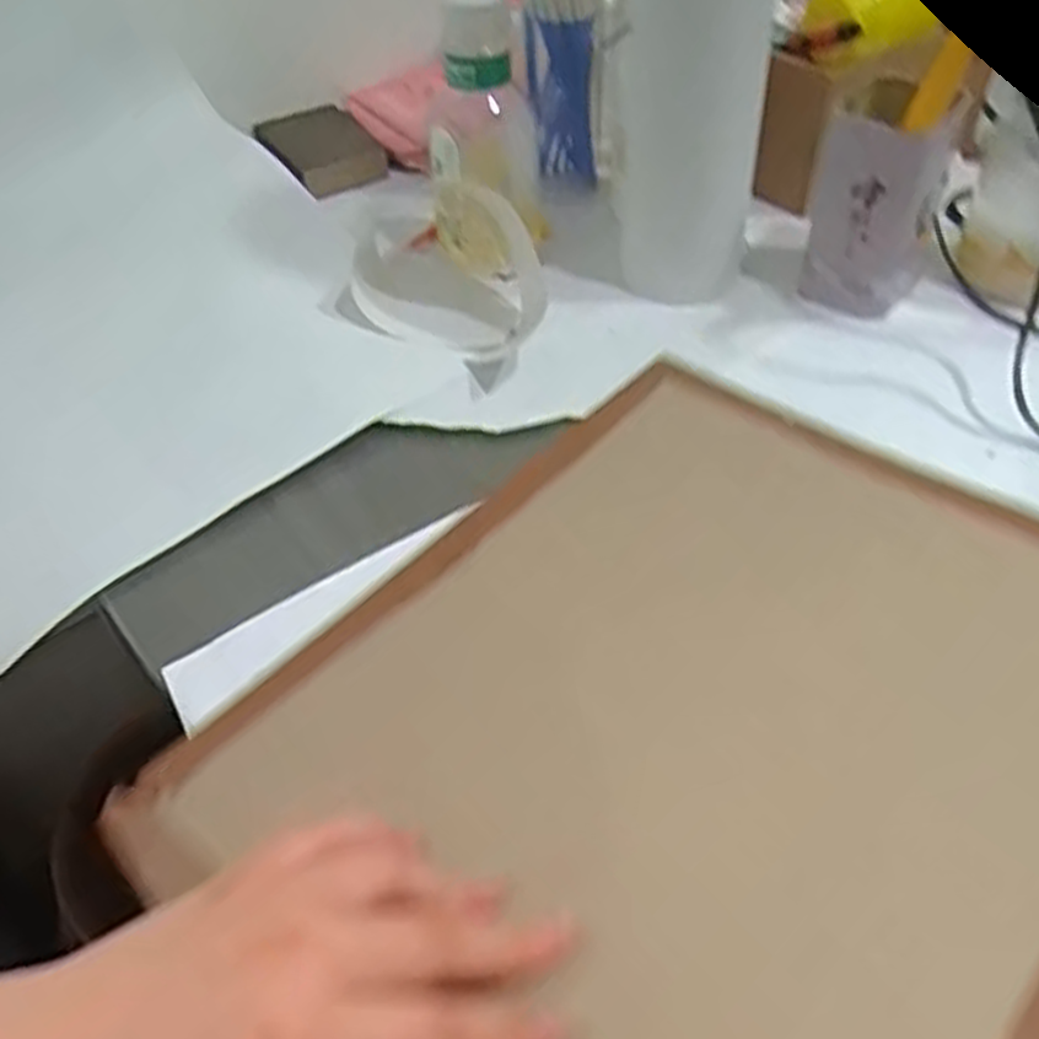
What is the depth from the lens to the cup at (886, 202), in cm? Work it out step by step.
Opposite edges: (893, 127), (842, 312)
Physical size across the view ≈ 11.4 cm
Size in the image = √((893 − 842)² + (312 − 127)²) = 192 px
Focal length ≈ 970 px
Distance = focal length × physical size / size in the image = 970 × 11.4 / 192 = 57.6 cm
